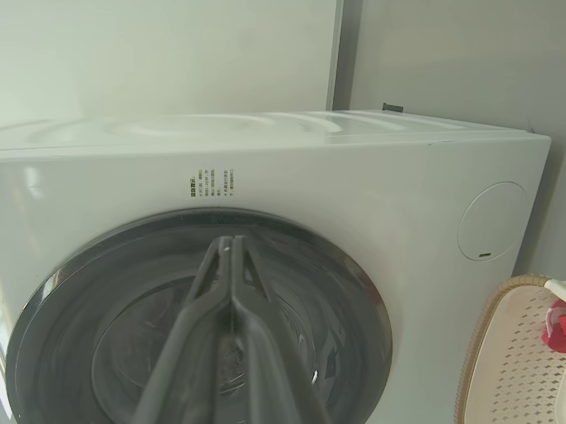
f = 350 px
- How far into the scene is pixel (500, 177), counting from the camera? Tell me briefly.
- 48.4 centimeters from the camera.
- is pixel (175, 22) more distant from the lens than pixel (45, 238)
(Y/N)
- Y.
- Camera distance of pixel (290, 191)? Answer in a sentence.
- The depth is 41.5 centimeters.
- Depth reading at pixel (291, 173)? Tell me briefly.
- 41.0 centimeters or so.
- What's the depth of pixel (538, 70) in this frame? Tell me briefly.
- 53.6 centimeters from the camera.
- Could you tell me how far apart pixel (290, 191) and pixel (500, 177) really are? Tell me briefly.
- ~28.7 centimeters
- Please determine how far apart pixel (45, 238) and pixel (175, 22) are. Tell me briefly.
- Roughly 77.1 centimeters.
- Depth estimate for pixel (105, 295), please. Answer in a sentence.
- Its depth is about 38.7 centimeters.
